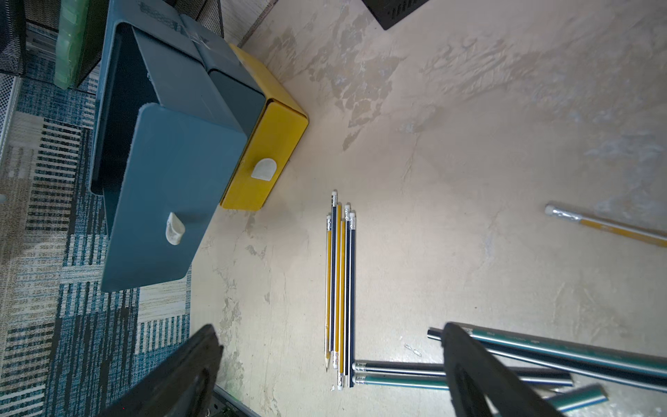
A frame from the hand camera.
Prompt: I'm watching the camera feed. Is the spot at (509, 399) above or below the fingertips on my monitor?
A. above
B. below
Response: B. below

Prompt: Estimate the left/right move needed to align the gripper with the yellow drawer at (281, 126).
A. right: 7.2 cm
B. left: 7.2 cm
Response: B. left: 7.2 cm

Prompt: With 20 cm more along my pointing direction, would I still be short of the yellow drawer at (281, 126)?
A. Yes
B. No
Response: A. Yes

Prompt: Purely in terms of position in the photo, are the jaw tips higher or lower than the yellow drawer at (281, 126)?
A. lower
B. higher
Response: A. lower

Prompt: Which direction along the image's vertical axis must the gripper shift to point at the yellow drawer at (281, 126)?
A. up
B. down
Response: A. up

